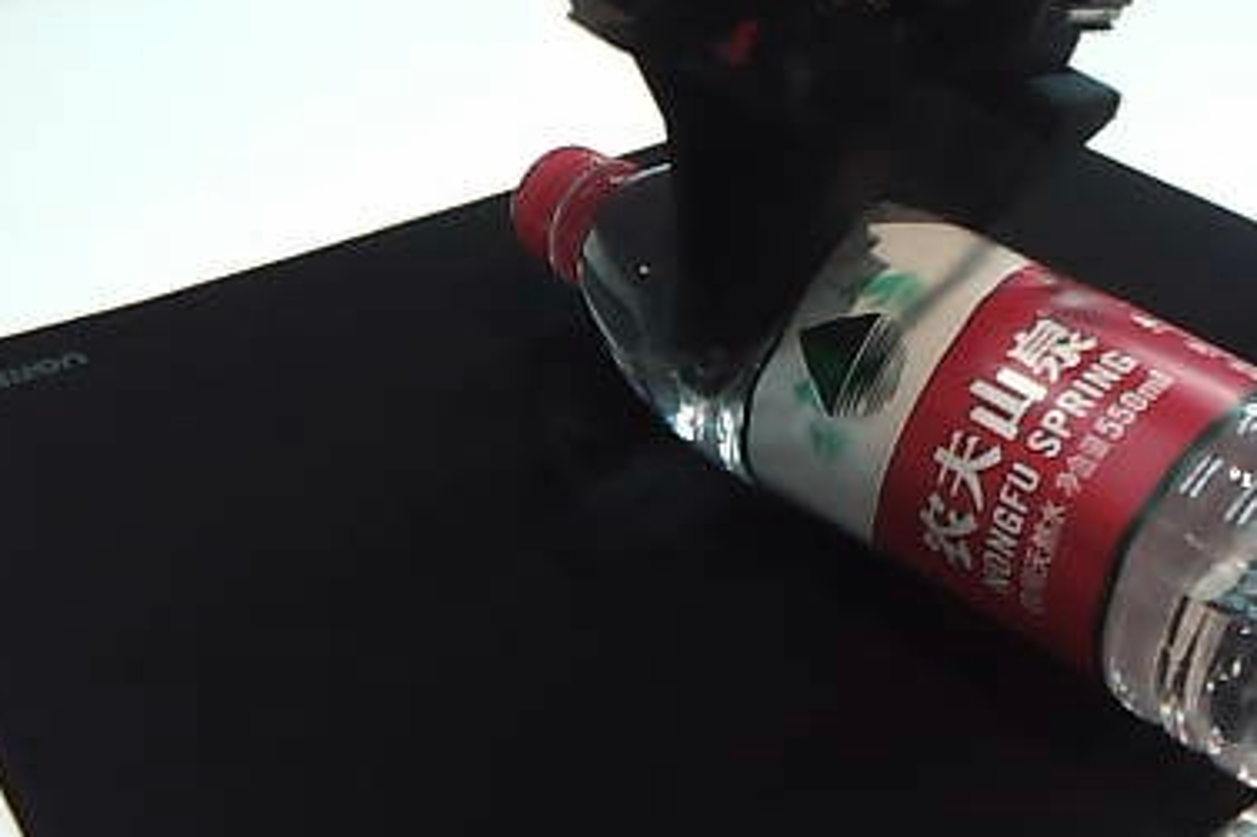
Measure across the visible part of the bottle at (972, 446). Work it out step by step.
True size ≈ 5.9 cm
Edges: (913, 566), (1058, 276)
Apparent size = √((1058 - 913)² + (566 - 276)²) = 324 px
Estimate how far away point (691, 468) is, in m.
0.34
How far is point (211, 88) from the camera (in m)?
0.53
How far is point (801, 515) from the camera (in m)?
0.33
